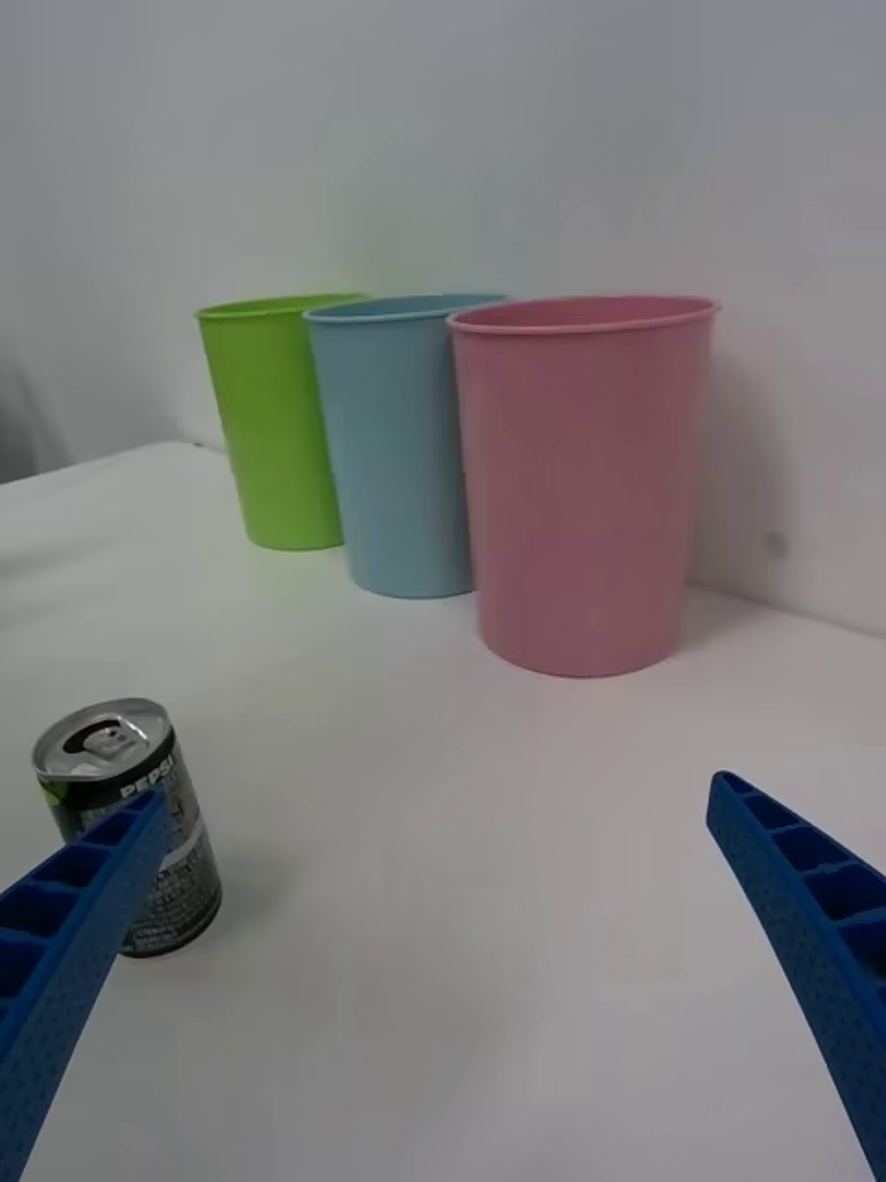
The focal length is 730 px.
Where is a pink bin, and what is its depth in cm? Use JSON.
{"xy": [582, 453], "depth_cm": 41.3}
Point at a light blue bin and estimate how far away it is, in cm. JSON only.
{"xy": [386, 388], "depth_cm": 52.1}
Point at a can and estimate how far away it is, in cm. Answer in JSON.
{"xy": [87, 765], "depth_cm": 27.6}
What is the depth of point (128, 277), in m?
1.093
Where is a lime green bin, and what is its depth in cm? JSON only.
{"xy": [259, 366], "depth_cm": 63.0}
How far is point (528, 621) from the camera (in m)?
0.479
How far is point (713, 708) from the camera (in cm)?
44.3
